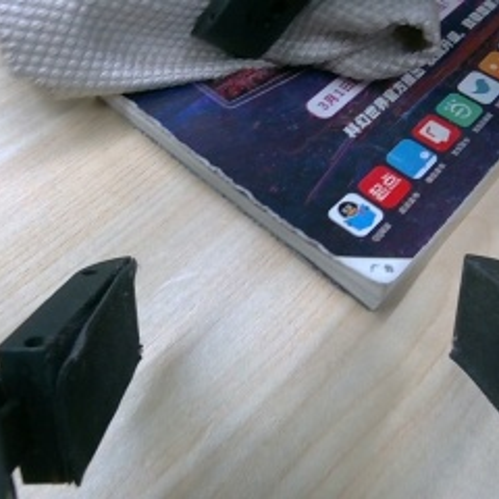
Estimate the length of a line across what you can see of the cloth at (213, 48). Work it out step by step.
Physical size ≈ 13.6 cm
Edge pixels: (1, 48), (437, 48)
Size in pixels = 437 − 1 = 436 px
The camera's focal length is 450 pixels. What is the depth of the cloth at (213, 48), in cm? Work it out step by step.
Distance = focal length × physical size / size in pixels = 450 × 13.6 / 436 = 14.0 cm
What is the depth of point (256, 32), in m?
0.15
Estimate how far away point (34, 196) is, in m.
0.14
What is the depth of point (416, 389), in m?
0.12
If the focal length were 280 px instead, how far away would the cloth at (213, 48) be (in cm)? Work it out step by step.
Distance = focal length × physical size / size in pixels = 280 × 13.6 / 436 = 8.7 cm
